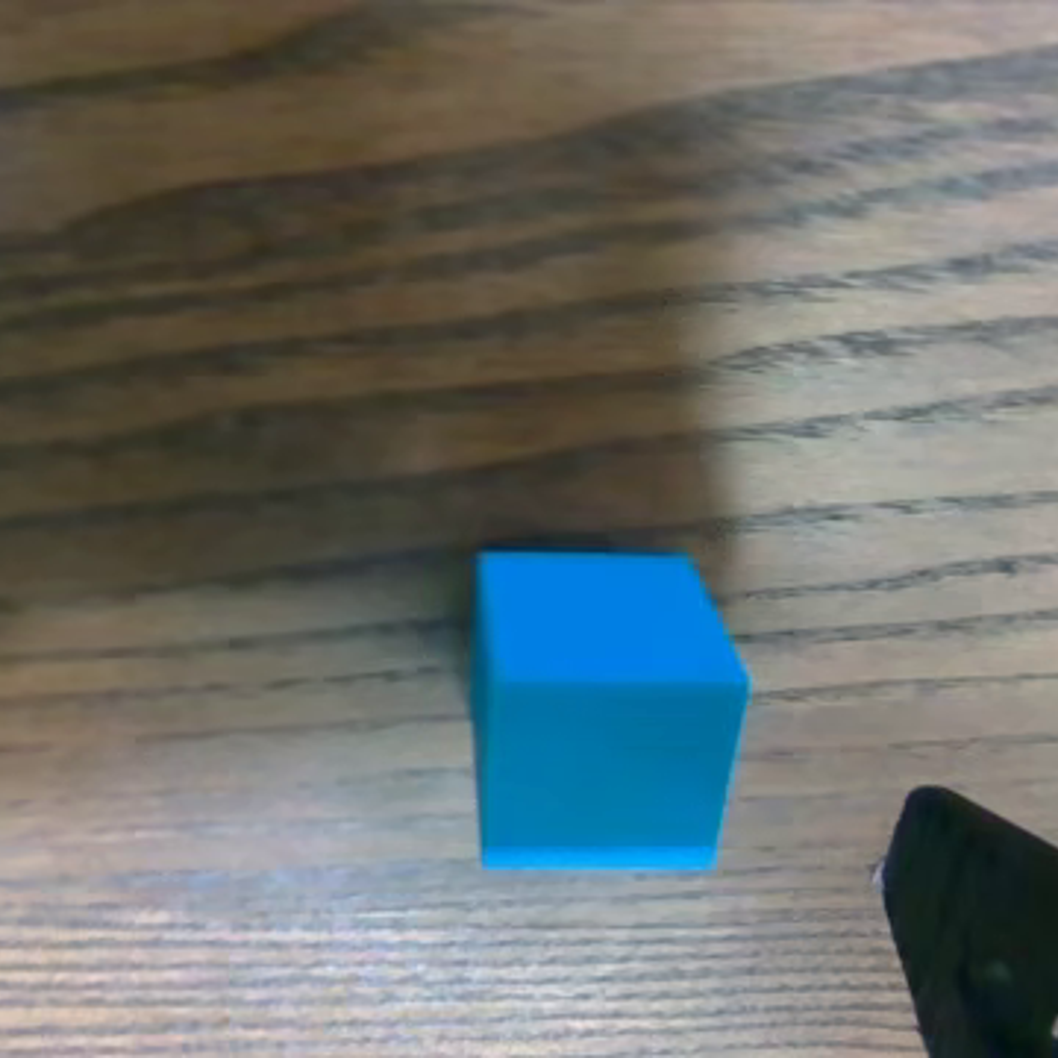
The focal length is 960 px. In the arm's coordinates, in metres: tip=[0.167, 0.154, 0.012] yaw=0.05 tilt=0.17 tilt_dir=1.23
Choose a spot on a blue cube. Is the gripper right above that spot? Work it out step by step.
Blue cube: pixel (609, 692)
Spot straight below the gripper: (423, 670)
Error right in the image: about 0.018 m
Error up in the image: about 0.015 m, ignoring height (the point only appears below the landing spot because of the viewpoint)
Image right, in the arm's axes = (cos(yaw), sin(yaw)) = (cos(0.05), sin(0.05)) = (0.999, 0.050)
Image up, in the arm's axes = (-sin(yaw), cos(yaw)) = (-0.050, 0.999)
Move = error right * image right + error up * image up = 0.018 * (0.999, 0.050) + 0.015 * (-0.050, 0.999) = (0.017, 0.016) m
New position = tip + move = (0.167, 0.154) + (0.017, 0.016) = (0.184, 0.170) m
Length of the move = sqrt(0.017^2 + 0.016^2) = 0.023 m
Lined up (within 0.02 m)? 0.023 >= 0.02, so no
